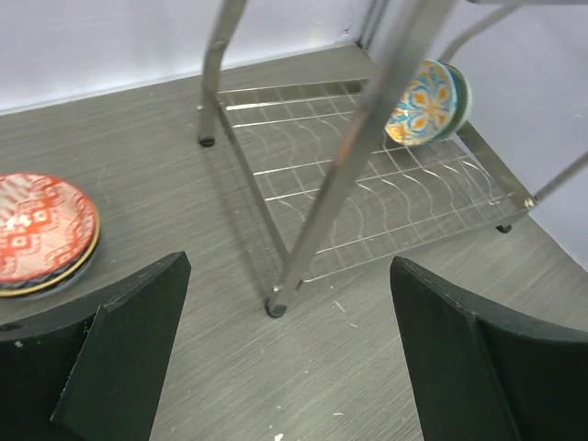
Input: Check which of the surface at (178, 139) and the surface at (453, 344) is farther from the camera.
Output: The surface at (178, 139).
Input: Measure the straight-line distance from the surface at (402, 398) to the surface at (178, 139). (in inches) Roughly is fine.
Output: ~17 inches.
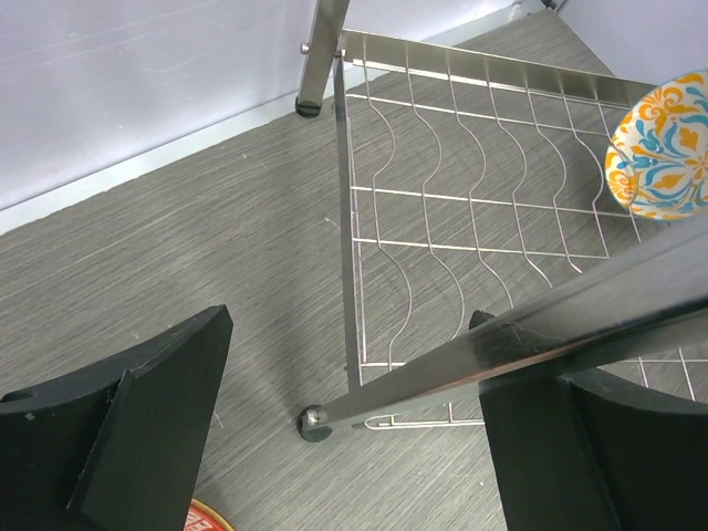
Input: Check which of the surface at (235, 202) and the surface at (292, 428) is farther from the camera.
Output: The surface at (235, 202).
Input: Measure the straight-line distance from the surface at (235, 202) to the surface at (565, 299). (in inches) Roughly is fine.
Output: ~11 inches.
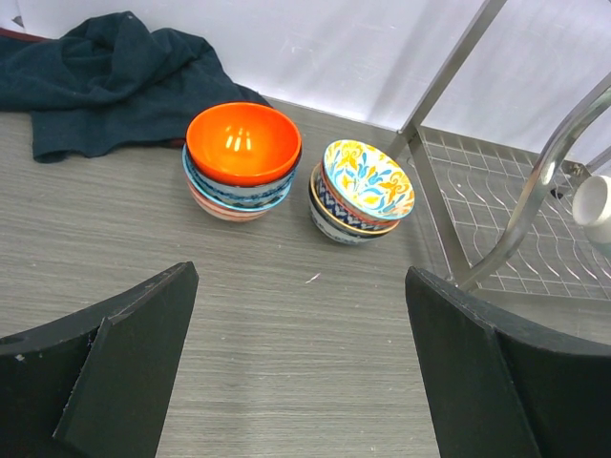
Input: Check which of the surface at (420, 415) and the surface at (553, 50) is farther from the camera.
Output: The surface at (553, 50).
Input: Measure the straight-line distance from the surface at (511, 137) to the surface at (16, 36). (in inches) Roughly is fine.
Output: ~32 inches.
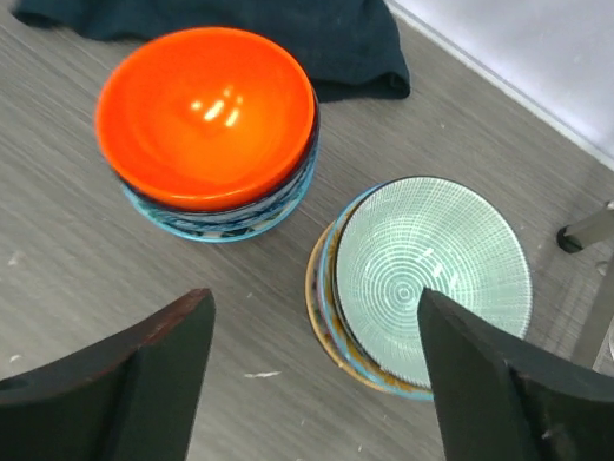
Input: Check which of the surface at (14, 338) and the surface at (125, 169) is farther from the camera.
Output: The surface at (14, 338).
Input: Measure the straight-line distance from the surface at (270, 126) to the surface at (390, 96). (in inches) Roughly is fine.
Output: ~7 inches.
